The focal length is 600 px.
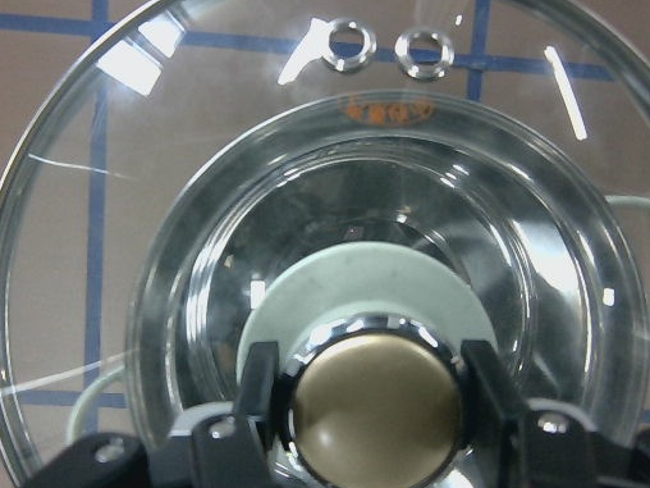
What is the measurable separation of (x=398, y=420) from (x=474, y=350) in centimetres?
2.6

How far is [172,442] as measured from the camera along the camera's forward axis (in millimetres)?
112

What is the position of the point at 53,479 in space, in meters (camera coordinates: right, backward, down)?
(-0.043, -0.095, 0.037)

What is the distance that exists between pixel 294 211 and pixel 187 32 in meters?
0.071

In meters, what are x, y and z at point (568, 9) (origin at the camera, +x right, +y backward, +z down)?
(0.075, -0.183, -0.072)

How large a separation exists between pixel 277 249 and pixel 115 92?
0.077 metres

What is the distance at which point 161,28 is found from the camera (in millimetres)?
195

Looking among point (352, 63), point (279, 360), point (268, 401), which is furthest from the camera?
point (352, 63)

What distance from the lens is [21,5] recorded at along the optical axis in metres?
0.366

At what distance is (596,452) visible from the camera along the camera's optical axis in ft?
0.349

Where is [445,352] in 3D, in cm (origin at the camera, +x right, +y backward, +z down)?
(2.7, -13.5, 2.4)

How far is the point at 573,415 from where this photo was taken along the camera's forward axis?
0.112 metres

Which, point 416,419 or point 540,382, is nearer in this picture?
point 416,419

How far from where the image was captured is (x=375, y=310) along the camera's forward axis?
0.144 metres

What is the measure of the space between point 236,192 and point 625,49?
132mm

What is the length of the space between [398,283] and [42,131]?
0.121 meters

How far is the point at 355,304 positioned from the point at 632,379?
0.393 ft

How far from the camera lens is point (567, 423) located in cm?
10.8

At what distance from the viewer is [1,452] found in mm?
190

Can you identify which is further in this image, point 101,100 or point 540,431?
point 101,100

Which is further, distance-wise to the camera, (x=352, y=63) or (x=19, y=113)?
(x=19, y=113)

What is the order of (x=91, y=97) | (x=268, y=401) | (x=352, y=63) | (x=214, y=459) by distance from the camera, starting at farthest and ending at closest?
(x=352, y=63), (x=91, y=97), (x=268, y=401), (x=214, y=459)

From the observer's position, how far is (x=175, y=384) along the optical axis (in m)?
0.202
